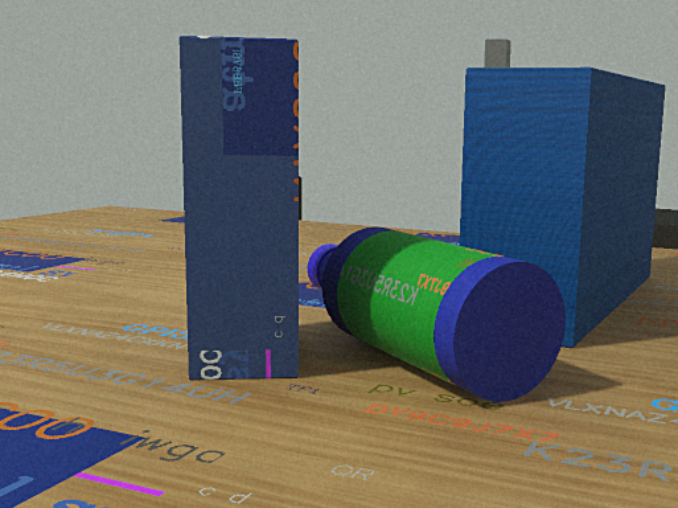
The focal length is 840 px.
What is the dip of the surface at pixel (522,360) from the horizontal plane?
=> 90 deg
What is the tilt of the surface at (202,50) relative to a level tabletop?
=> 90 deg
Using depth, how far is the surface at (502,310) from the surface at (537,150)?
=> 5 in
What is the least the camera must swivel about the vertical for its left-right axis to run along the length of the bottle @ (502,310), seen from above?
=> 62 deg
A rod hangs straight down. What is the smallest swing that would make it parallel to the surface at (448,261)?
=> 64 deg
